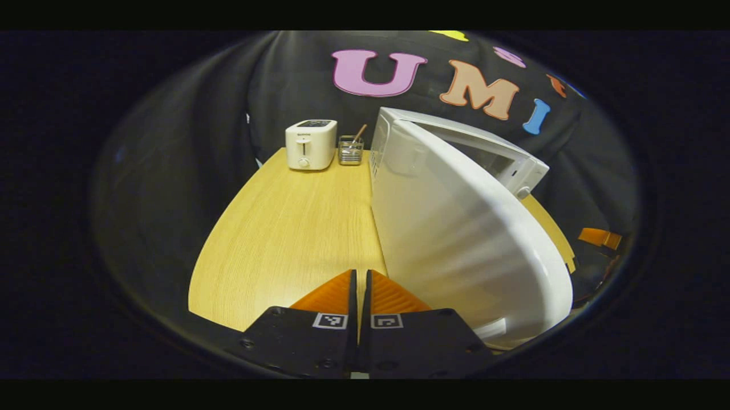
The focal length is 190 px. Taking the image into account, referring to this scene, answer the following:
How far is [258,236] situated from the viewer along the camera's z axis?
0.305 metres

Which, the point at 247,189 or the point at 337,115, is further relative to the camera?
the point at 337,115

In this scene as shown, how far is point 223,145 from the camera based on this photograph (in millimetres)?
446

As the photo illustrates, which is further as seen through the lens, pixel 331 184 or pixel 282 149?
pixel 282 149

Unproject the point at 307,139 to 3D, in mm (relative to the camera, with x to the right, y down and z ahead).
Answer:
(-148, -202, 425)

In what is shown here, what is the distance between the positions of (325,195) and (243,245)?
23.4 cm

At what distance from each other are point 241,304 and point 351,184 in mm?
414

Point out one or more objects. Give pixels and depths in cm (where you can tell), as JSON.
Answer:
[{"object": "door", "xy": [456, 240]}, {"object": "small wire holder", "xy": [350, 151]}, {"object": "toaster", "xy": [310, 144], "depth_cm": 43.6}]

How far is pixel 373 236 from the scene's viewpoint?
0.353 m

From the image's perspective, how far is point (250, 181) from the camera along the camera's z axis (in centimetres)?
43.4

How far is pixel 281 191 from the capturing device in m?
0.422

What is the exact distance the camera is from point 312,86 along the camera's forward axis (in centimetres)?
47.6

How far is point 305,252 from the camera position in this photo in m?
0.300

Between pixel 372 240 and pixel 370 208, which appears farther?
pixel 370 208

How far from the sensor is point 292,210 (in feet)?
1.230

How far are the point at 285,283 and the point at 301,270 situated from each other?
3.8cm

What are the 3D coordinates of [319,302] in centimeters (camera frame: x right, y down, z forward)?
(-2.7, 6.3, 9.1)

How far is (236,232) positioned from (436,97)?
73.3cm
